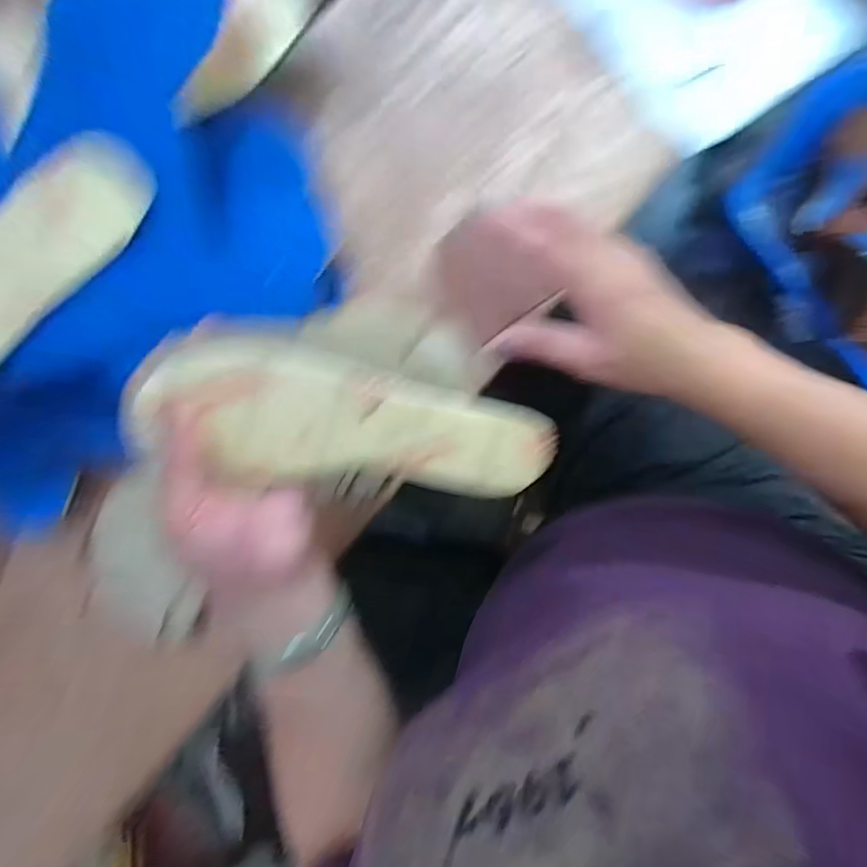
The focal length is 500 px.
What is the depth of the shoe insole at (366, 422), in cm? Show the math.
Edges: (124, 401), (554, 431)
True size ≈ 24.6 cm
Size in the image = √((554 - 124)² + (431 - 401)²) = 431 px
Distance from the camera = focal length · true size / size in the image = 500 · 24.6 / 431 = 28.5 cm
